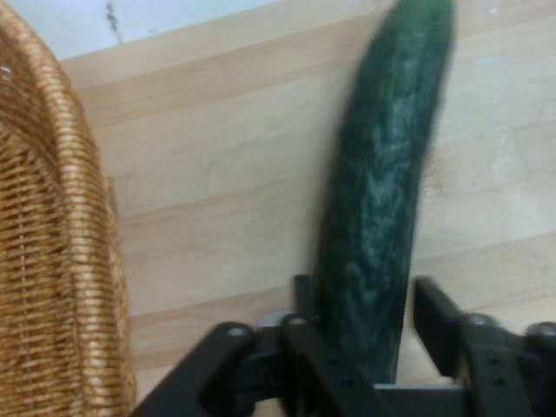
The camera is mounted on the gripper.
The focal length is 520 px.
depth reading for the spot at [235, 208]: 243 millimeters.
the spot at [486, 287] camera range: 220 millimeters.
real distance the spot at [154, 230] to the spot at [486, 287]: 149 millimeters.
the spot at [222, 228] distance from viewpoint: 242 millimeters.
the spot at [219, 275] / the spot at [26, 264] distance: 90 millimeters.
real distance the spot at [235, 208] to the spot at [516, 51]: 145 millimeters.
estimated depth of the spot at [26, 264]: 245 millimeters.
